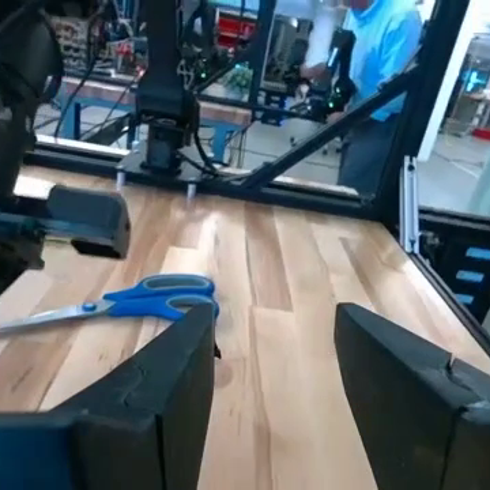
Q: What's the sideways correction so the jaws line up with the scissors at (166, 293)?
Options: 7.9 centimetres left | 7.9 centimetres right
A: 7.9 centimetres left
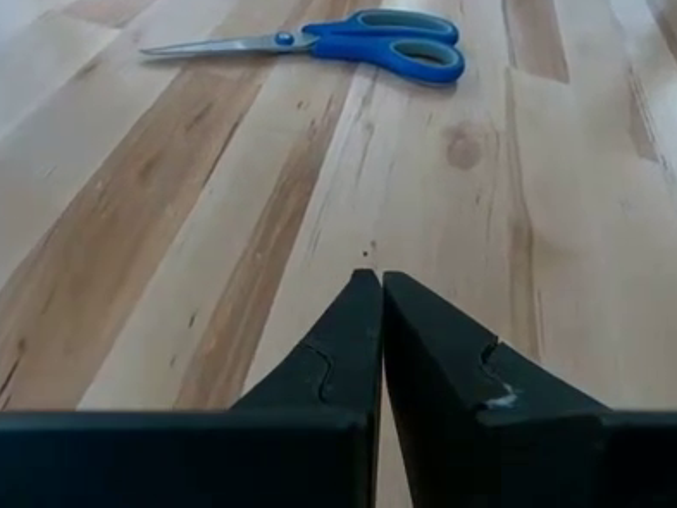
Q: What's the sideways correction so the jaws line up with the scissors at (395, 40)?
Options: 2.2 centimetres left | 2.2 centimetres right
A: 2.2 centimetres right
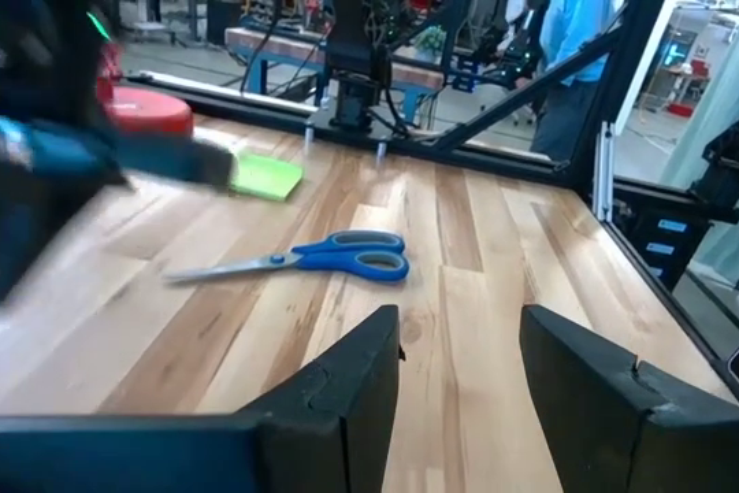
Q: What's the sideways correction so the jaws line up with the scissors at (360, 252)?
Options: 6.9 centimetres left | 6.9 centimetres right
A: 6.9 centimetres left
